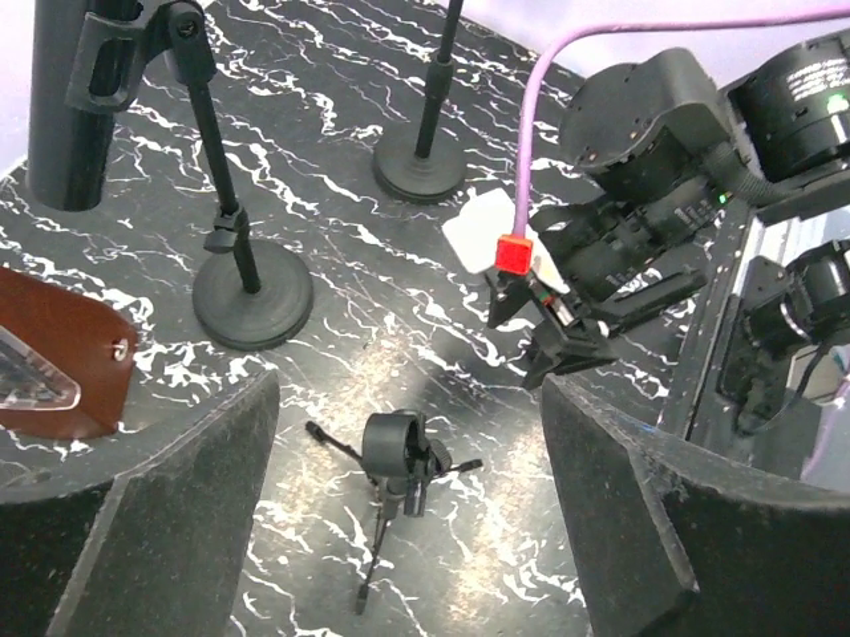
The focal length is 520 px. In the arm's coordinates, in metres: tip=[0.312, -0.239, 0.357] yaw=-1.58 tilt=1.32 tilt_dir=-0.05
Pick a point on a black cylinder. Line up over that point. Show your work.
Black cylinder: at (69, 138)
Spot straight below the gripper: (354, 506)
Gap right in the image ≈ -0.158 m
Gap up in the image ≈ 0.140 m
Image right, in the arm's axes = (cos(yaw), sin(yaw)) = (cos(-1.58), sin(-1.58)) = (-0.009, -1.000)
Image up, in the arm's axes = (-sin(yaw), cos(yaw)) = (1.000, -0.009)
Move = gap right · image right + gap up · image up = -0.158 · (-0.009, -1.000) + 0.140 · (1.000, -0.009) = (0.141, 0.157) m
Goal = tip + move = (0.312, -0.239) + (0.141, 0.157) = (0.453, -0.082) m
Distance to move = √(0.141² + 0.157²) = 0.211 m
Lined up already (within 0.02 m)? 0.211 ≥ 0.02, so no
